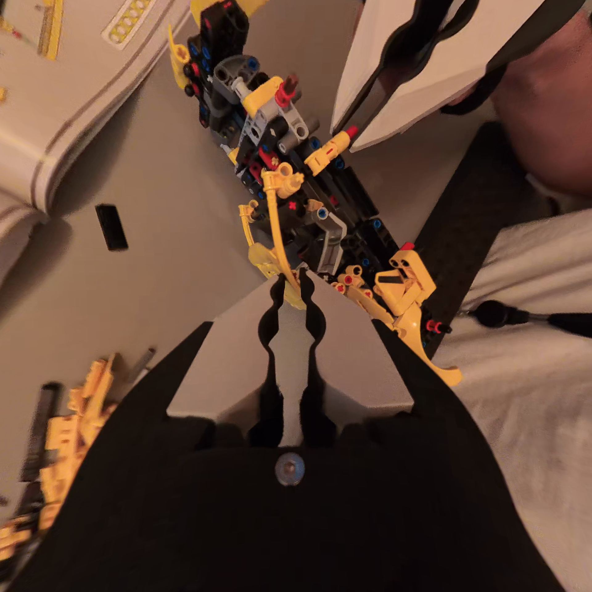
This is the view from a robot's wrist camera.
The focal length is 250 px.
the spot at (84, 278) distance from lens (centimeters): 18
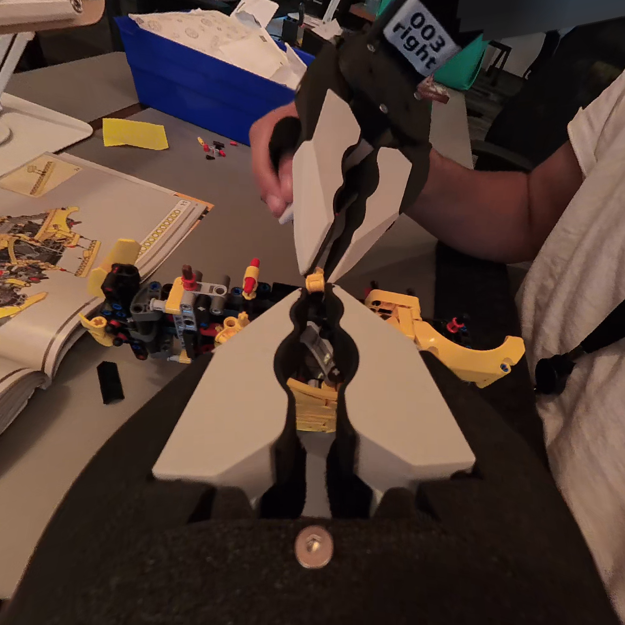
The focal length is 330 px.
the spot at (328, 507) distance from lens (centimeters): 22
